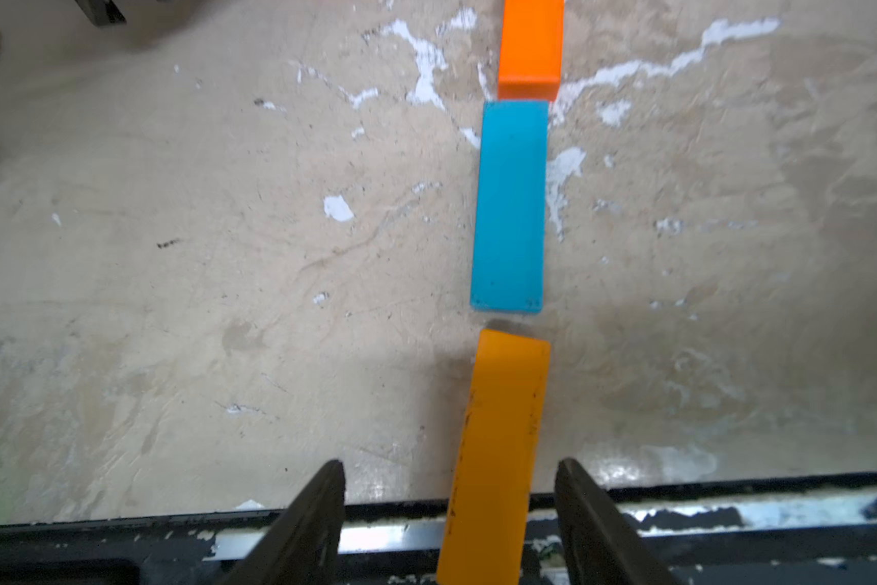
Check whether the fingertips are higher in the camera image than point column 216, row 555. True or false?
True.
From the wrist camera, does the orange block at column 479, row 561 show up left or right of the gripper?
Right.
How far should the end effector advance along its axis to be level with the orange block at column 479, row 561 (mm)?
Approx. 6 mm.
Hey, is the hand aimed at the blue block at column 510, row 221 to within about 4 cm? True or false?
False.
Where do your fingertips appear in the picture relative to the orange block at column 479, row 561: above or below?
Above.
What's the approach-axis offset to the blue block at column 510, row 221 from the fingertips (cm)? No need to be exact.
Approx. 8 cm.
